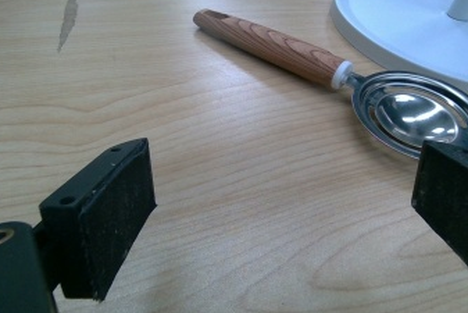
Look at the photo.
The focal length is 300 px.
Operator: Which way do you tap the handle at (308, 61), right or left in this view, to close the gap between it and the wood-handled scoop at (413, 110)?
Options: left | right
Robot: right
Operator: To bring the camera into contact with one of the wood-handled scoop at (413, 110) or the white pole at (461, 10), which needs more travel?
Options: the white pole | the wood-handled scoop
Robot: the white pole
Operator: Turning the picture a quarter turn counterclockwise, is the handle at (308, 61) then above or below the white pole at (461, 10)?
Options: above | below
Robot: below
